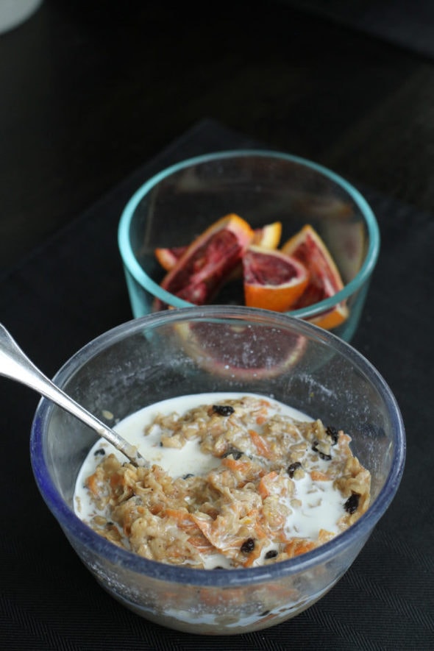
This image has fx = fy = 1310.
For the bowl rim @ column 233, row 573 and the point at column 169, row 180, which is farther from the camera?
the point at column 169, row 180
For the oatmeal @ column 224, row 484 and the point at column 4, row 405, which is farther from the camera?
the point at column 4, row 405
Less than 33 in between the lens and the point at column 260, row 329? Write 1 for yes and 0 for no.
1
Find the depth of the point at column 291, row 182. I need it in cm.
71.9 cm
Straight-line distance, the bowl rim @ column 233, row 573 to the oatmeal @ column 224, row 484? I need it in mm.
63 mm
